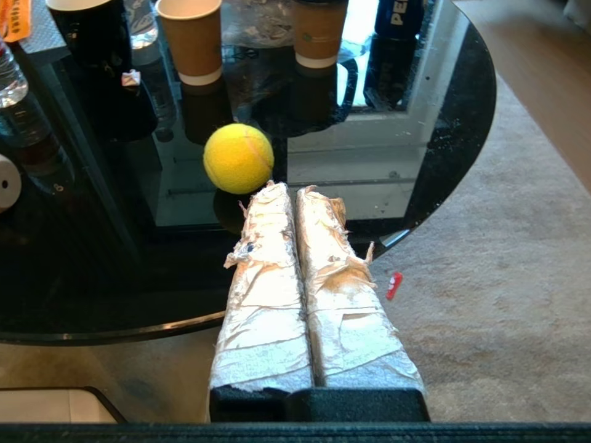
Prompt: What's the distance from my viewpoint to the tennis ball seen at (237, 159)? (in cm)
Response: Approx. 34.8 cm.

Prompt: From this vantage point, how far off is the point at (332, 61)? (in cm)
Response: Approx. 54.8 cm.

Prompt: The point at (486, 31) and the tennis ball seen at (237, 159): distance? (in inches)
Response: Approx. 61.3 in.

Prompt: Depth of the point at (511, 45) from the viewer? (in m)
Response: Approx. 1.459 m.

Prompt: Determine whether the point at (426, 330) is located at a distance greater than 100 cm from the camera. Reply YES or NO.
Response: NO.

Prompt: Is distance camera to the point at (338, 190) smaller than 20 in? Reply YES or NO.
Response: YES.

